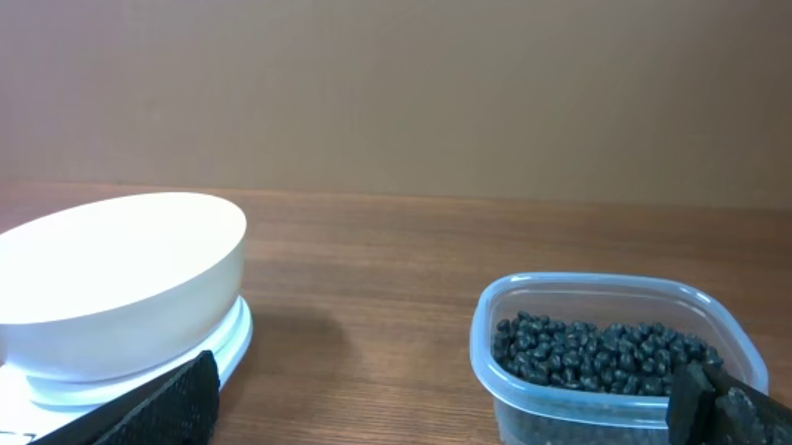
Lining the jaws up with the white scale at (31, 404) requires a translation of 26.3 cm left and 16.3 cm down.
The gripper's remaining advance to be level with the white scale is 14.5 cm.
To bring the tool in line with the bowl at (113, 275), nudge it left.
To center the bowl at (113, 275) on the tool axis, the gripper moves 26.9 cm left and 13.2 cm down.
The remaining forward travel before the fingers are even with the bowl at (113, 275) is 24.5 cm.
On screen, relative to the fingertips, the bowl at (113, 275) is higher.
